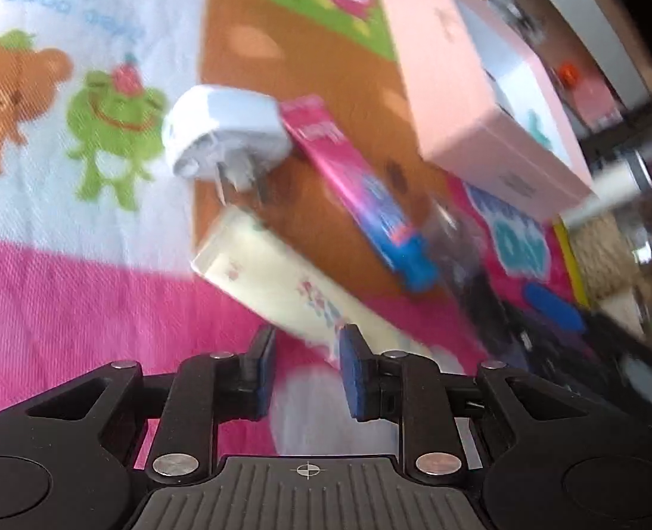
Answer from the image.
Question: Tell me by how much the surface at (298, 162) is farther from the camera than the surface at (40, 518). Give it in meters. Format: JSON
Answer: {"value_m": 0.176}

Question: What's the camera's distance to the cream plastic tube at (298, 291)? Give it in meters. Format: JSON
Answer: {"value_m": 0.163}

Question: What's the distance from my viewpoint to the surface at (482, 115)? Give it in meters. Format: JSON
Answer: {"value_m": 0.261}

